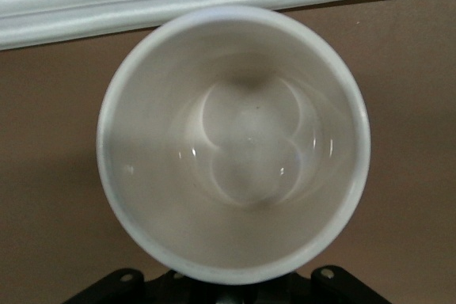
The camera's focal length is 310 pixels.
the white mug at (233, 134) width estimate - 9.6 cm
